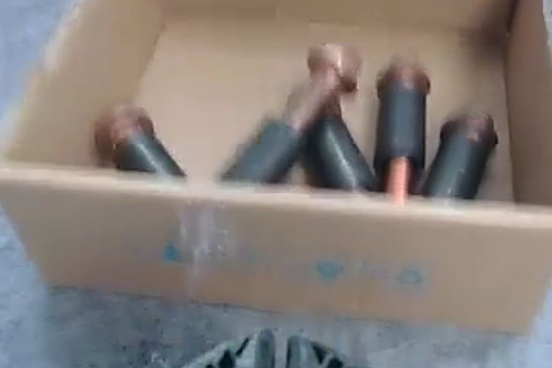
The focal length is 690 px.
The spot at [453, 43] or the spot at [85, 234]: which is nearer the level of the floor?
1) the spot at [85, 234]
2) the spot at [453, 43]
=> 2)
